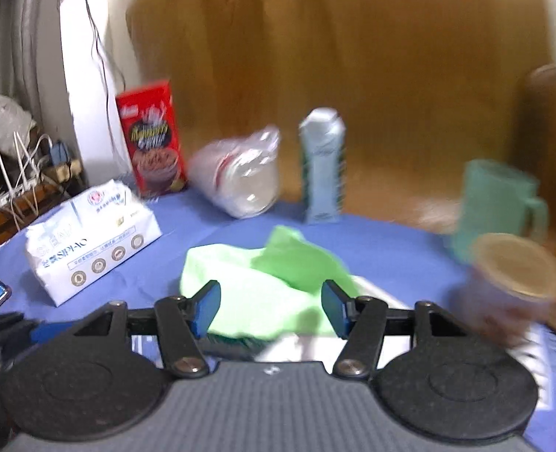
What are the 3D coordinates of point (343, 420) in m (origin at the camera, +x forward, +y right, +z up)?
(0.041, 0.013, -0.037)

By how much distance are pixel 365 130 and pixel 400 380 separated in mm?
351

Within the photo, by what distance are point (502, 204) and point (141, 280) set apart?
359mm

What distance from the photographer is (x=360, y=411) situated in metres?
0.044

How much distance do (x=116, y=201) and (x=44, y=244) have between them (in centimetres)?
9.6

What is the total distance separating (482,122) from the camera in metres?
0.253

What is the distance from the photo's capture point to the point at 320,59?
0.326 meters

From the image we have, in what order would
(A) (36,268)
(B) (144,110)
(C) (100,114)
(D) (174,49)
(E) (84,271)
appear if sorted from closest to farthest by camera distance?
(A) (36,268) → (E) (84,271) → (B) (144,110) → (D) (174,49) → (C) (100,114)

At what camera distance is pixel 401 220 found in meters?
0.328

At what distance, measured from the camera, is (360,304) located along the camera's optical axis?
9.5cm

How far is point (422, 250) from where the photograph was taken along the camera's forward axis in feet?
0.840

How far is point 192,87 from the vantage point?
454 millimetres

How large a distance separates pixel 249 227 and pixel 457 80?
0.320m

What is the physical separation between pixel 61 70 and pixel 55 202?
349mm

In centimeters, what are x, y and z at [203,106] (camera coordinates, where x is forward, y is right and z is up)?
(46.5, -13.7, 22.4)

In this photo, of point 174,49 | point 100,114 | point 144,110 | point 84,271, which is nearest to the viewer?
point 84,271

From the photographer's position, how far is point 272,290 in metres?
0.189

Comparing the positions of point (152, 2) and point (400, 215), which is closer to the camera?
point (400, 215)

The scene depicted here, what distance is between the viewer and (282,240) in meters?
0.209

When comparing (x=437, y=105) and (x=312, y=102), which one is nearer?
(x=437, y=105)

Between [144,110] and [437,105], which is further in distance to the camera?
[144,110]

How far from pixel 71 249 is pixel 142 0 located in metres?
0.542

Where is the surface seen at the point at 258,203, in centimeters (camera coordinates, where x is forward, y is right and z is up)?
(34.9, -2.5, 2.8)
